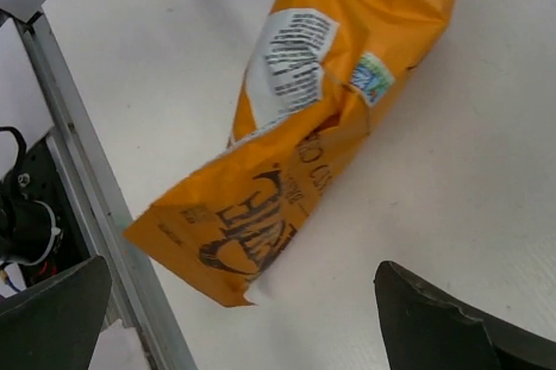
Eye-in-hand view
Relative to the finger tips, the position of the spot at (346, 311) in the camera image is lower.
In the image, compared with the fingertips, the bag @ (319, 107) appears higher.
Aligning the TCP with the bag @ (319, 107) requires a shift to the right.
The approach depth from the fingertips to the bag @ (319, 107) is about 11 centimetres.
